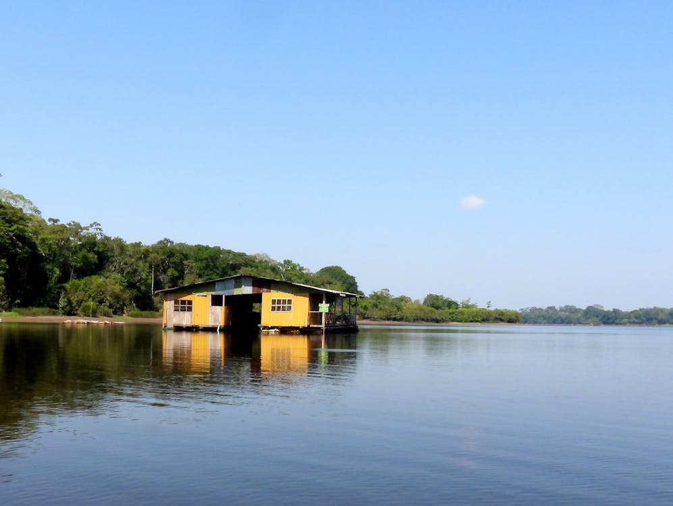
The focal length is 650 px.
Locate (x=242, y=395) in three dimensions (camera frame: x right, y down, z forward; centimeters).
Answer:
(-291, 440, 2006)

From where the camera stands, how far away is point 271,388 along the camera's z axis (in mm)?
21812

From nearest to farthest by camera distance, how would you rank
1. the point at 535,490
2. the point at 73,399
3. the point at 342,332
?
1. the point at 535,490
2. the point at 73,399
3. the point at 342,332

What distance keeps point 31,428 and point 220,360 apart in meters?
18.0

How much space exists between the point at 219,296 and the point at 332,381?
42807 millimetres

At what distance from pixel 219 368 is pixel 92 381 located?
22.5 feet

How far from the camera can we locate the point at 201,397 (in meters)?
19.3

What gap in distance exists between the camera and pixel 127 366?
28.3 metres

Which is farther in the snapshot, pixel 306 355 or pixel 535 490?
pixel 306 355

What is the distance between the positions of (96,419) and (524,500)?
1012 centimetres

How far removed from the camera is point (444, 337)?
2785 inches

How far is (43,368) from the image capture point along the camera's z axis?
2581cm

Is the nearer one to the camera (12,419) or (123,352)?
(12,419)

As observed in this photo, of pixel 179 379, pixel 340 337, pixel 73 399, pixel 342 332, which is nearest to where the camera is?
pixel 73 399

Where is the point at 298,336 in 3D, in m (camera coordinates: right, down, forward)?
(-3.43, 7.48, 57.69)

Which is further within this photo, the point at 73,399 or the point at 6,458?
the point at 73,399

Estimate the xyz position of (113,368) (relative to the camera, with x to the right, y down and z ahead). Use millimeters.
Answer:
(-9370, 4826, 27172)

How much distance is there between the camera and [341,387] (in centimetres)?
2250

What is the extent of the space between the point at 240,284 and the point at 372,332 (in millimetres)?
22181

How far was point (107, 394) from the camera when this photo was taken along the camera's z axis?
19.4m

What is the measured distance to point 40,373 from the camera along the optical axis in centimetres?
2409

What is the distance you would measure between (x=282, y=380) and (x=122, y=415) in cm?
884

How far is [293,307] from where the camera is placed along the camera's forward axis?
204 feet
